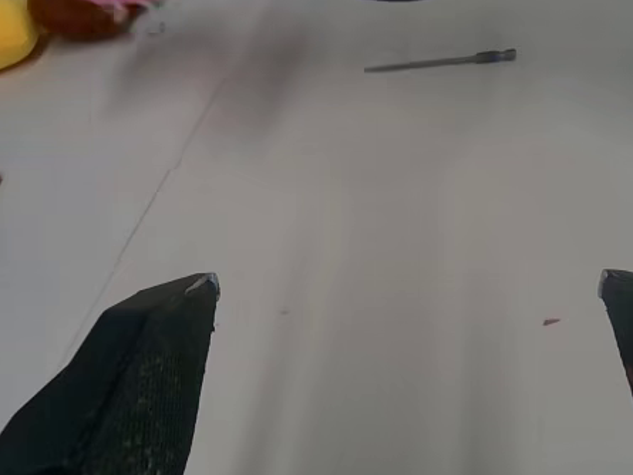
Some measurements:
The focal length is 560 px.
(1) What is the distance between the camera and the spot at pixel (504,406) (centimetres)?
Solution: 21.8 centimetres.
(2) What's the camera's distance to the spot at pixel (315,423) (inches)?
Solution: 9.2 inches.
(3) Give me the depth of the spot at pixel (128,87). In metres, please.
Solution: 0.444 metres.
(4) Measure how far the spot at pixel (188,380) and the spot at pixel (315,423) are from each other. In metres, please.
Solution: 0.157 metres.
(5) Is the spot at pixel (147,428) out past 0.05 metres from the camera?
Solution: Yes.
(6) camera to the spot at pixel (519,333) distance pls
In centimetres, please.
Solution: 23.6 centimetres.
